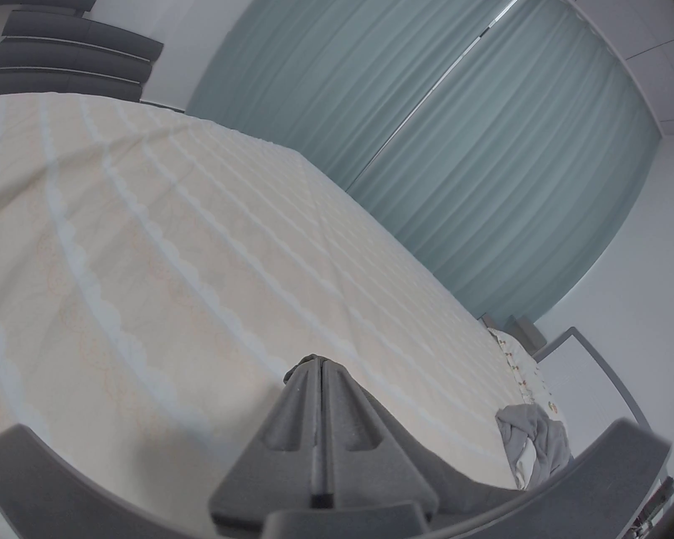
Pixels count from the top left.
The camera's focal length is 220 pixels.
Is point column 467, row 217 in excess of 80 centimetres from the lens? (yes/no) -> yes
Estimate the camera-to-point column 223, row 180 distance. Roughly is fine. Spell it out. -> thirty-one centimetres
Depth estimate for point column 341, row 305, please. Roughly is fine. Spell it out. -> thirty centimetres
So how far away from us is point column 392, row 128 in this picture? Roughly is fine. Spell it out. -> one hundred fourteen centimetres
